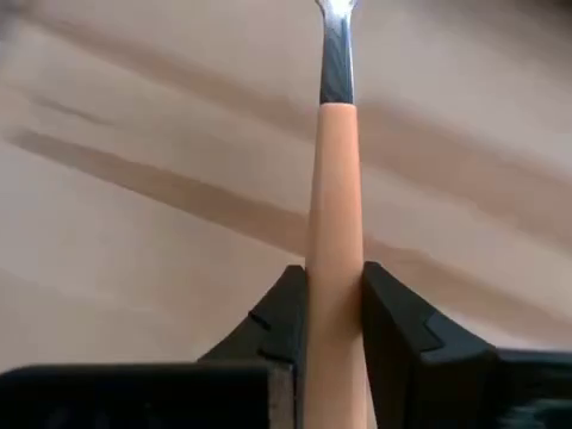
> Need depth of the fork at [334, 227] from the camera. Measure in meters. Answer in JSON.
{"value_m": 0.100}
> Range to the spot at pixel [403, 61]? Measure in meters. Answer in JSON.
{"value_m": 0.165}
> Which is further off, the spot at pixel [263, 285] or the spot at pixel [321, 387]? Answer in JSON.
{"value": "spot at pixel [263, 285]"}
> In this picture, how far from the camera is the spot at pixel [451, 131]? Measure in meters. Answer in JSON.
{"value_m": 0.168}
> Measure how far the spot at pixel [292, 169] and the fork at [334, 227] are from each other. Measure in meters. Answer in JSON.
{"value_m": 0.064}
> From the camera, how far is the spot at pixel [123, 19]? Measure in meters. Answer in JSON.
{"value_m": 0.151}
